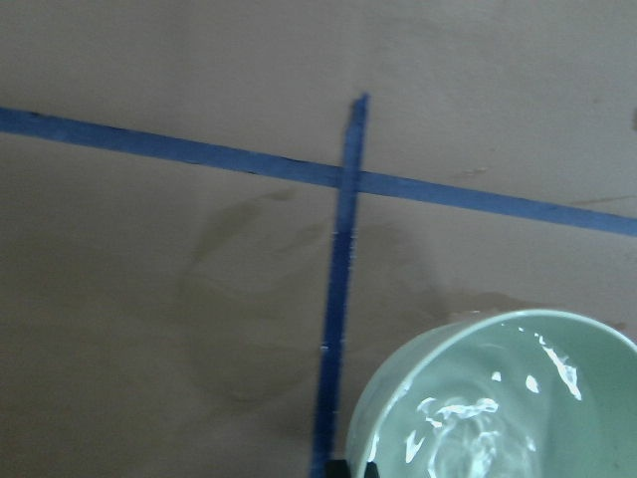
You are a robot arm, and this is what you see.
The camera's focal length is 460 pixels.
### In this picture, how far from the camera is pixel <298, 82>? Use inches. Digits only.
8.2

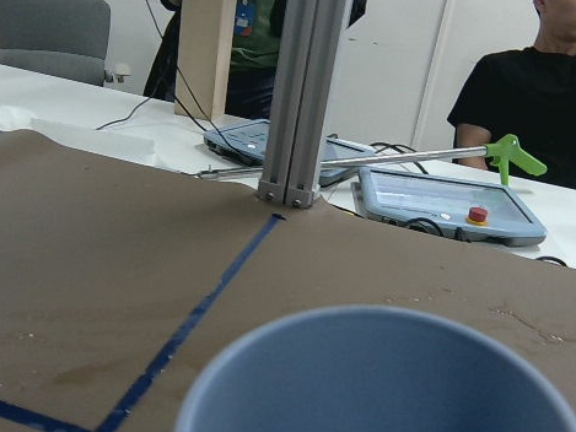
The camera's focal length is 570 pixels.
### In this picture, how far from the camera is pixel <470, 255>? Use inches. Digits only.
24.0

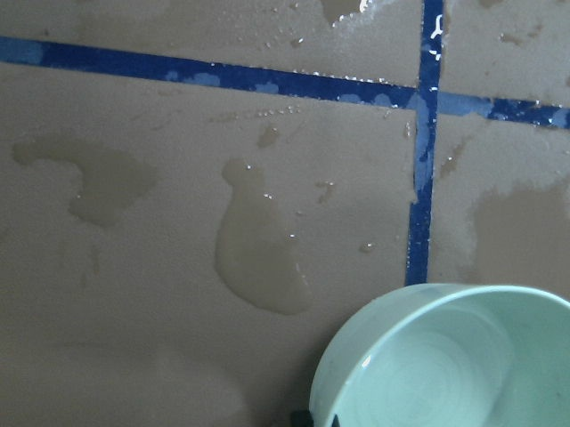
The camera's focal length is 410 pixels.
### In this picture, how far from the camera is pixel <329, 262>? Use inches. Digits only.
7.0

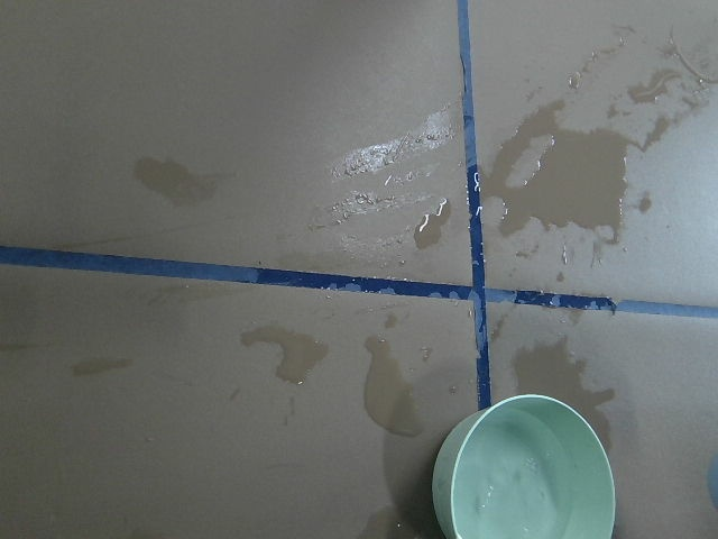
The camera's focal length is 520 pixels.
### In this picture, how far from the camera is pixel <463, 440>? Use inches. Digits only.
12.0

